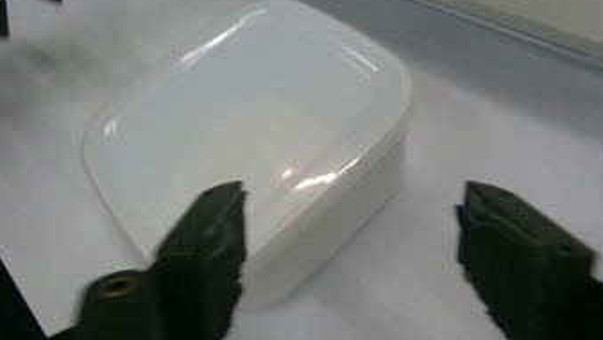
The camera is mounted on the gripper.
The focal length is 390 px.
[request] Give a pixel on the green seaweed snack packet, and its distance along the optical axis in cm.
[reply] Not visible
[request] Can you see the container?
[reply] Yes
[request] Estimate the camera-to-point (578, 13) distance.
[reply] About 20.8 centimeters
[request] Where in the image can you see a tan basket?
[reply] Not in this picture
